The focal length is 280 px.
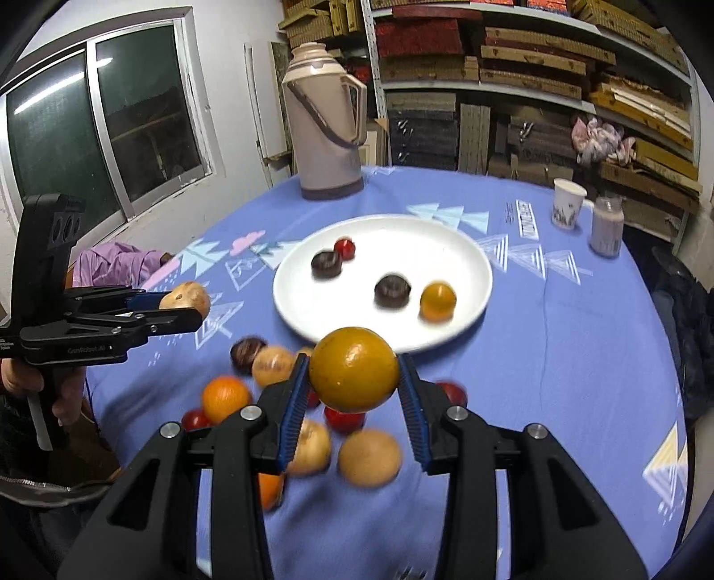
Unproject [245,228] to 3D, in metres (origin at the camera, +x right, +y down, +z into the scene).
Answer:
(-0.233, -0.142, 0.550)

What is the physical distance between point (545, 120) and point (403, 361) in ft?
5.020

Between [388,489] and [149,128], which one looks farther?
[149,128]

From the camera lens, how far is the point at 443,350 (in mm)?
257

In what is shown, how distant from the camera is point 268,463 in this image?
6.1 cm

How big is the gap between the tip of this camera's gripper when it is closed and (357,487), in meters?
0.115

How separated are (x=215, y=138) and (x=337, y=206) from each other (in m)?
1.192

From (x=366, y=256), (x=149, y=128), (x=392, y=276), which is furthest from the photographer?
(x=149, y=128)

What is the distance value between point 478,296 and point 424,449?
0.237m

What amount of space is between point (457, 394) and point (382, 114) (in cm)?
158.0

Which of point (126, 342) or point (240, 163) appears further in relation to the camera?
point (240, 163)

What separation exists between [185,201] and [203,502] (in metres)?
1.458

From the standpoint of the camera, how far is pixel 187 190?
1.192 m

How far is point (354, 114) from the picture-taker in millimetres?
536

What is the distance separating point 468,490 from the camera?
1.83 inches

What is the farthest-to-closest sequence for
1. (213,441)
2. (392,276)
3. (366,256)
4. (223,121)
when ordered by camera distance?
(223,121)
(366,256)
(392,276)
(213,441)

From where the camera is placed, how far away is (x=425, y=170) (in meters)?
0.689

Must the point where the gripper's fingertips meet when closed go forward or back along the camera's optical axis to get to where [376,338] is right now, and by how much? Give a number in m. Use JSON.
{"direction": "back", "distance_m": 0.019}

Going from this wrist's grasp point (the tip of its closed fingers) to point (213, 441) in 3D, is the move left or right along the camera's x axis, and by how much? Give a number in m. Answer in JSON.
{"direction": "left", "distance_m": 0.044}

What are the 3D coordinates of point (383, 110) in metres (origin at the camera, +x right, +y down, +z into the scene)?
(0.174, -1.041, 1.299)

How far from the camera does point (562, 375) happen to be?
0.204 meters

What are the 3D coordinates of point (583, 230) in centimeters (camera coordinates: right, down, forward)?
(46.7, -12.8, 39.8)

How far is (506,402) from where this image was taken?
0.659ft

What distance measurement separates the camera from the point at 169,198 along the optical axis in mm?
1145

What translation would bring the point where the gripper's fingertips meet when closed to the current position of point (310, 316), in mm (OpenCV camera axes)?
(-49, -11, 178)

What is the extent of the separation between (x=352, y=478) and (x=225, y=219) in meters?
0.611

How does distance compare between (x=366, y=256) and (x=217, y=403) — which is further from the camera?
(x=366, y=256)
